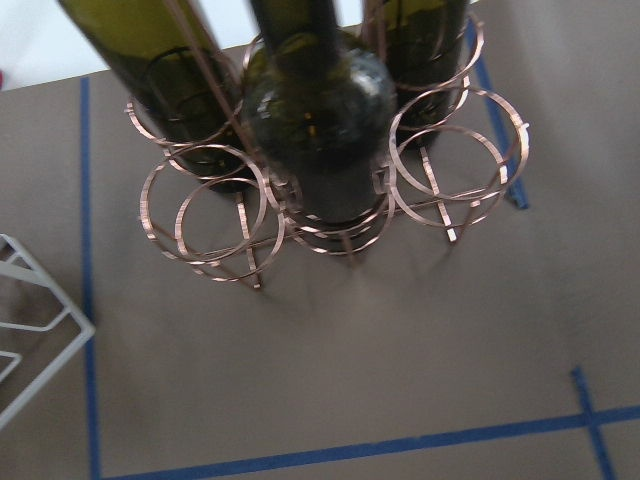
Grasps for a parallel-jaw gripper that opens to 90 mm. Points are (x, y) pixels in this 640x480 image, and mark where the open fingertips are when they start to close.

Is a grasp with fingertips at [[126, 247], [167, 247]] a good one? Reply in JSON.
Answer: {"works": false, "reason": "misses"}

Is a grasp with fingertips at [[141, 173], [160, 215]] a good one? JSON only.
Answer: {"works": false, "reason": "slips"}

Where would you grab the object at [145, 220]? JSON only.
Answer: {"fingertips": [[137, 200], [164, 200]]}

